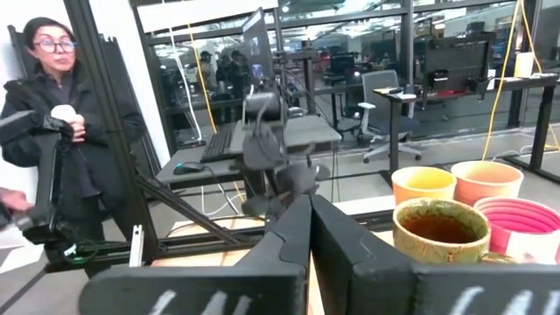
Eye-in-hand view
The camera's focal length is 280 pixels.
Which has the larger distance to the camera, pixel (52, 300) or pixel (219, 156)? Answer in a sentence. Pixel (52, 300) is more distant.
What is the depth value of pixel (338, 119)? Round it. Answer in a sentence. It's 3.8 m away.
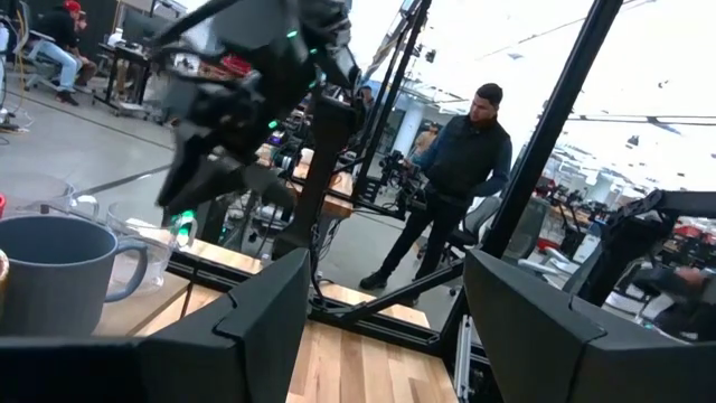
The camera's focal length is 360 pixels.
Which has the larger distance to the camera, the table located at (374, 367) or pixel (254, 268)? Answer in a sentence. Pixel (254, 268) is more distant.
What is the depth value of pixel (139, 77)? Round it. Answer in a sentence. It's 4.9 m away.
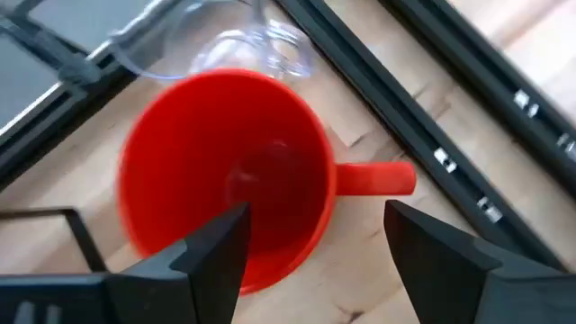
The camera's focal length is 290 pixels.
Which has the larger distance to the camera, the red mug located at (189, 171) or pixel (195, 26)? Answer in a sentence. Pixel (195, 26) is more distant.
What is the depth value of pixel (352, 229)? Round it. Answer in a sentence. It's 0.2 m away.
